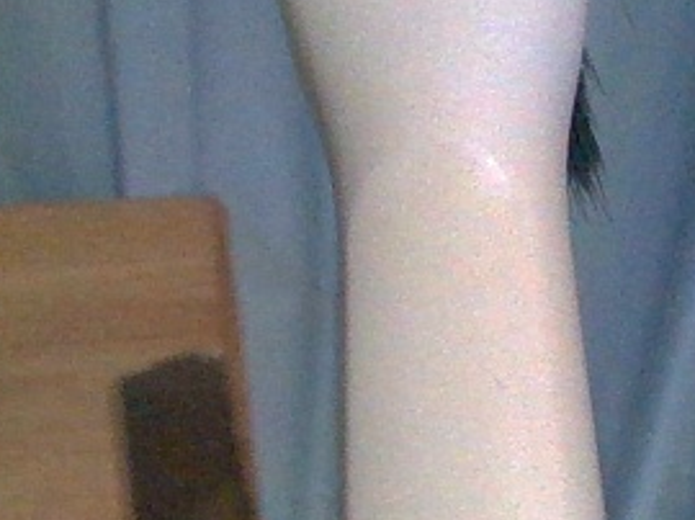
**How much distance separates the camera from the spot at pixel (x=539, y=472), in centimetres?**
8.1

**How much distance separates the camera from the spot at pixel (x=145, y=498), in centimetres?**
51.7

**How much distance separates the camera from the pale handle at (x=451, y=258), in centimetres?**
9.0

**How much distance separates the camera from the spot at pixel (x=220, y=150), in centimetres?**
81.4

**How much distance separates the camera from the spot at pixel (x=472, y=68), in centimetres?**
9.8

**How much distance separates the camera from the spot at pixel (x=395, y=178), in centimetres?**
9.6

